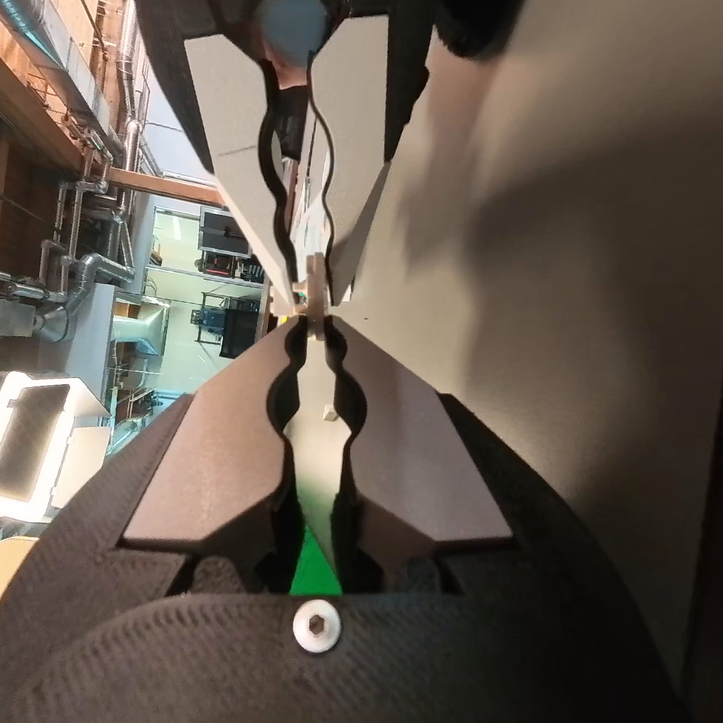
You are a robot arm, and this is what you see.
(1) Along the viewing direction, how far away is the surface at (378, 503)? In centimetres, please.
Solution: It's 7.1 centimetres away.
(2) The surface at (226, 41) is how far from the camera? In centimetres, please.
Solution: Around 12.2 centimetres.
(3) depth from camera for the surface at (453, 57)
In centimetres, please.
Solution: 18.0 centimetres from the camera.
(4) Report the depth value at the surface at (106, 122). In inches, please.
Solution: The camera is 161.3 inches from the surface at (106, 122).
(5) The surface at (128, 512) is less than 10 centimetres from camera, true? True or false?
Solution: true
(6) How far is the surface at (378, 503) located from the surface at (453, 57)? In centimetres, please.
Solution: About 19.9 centimetres.
